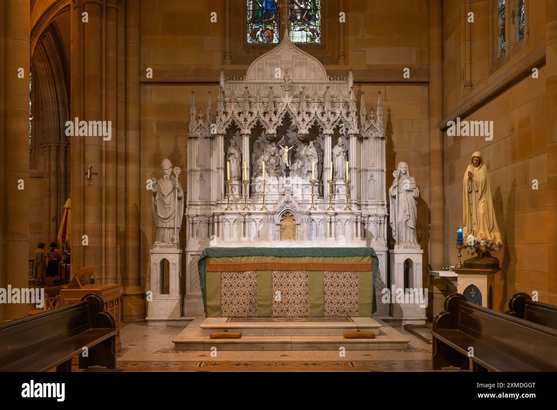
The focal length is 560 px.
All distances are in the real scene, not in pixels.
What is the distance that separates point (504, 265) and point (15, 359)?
6801mm

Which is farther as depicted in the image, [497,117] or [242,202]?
[242,202]

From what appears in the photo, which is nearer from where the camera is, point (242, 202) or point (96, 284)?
point (96, 284)

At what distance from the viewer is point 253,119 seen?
419 inches

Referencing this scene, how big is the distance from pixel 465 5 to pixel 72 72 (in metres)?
7.73

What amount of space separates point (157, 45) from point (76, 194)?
3510mm

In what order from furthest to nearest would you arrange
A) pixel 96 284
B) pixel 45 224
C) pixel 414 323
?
pixel 45 224
pixel 414 323
pixel 96 284

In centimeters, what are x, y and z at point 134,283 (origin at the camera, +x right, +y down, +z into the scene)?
(-293, 159, 1146)

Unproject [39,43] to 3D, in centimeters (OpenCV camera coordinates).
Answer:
(-804, -542, 1895)

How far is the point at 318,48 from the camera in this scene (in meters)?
12.4

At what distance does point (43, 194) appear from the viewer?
68.7 ft

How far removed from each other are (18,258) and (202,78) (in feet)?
20.7

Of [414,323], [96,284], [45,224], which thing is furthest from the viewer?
[45,224]

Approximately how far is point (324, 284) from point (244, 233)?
2.09 meters

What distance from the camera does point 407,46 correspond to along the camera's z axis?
11805 millimetres

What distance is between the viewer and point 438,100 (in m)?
11.5

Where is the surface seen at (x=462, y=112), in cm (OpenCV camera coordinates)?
(330, -167, 1013)

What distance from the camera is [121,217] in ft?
37.3

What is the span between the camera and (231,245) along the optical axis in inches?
395

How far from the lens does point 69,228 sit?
17812 mm

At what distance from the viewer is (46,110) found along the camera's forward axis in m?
20.7

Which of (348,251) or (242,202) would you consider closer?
(348,251)

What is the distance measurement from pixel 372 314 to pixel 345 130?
3704 millimetres
